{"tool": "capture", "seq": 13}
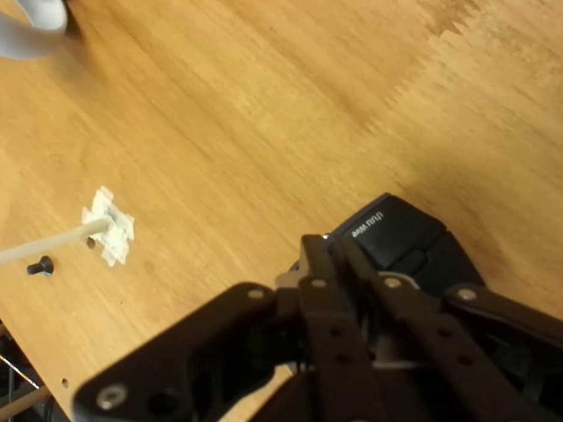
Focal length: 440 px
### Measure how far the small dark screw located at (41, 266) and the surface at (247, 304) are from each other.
Roughly 27.8 cm

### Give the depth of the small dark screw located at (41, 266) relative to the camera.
Roughly 32.9 cm

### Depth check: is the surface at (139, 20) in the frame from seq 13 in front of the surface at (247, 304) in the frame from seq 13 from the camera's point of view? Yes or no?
No

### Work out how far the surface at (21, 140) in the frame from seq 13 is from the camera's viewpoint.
Roughly 32.5 cm

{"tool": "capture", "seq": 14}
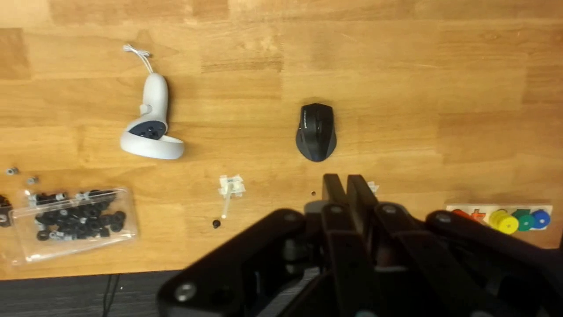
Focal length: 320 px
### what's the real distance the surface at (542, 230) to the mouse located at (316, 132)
Roughly 52.0 cm

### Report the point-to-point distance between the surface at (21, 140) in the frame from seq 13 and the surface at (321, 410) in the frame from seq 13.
Roughly 33.5 cm

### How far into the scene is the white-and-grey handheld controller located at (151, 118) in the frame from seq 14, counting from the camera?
Roughly 51.7 cm

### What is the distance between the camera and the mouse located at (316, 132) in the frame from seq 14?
Roughly 55.0 cm

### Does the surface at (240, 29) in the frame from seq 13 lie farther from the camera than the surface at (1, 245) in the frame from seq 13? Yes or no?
No

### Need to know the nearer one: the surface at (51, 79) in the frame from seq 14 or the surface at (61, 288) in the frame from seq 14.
The surface at (51, 79) in the frame from seq 14

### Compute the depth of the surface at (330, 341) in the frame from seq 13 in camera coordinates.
Roughly 9.5 cm

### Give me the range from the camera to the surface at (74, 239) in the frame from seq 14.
Roughly 59.8 cm

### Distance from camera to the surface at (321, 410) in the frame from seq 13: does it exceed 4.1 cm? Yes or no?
Yes

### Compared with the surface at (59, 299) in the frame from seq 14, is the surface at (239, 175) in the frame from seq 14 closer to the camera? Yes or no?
Yes

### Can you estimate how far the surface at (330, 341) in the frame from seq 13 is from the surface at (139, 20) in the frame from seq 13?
Roughly 22.9 cm

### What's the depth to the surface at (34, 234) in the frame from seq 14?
Roughly 59.4 cm

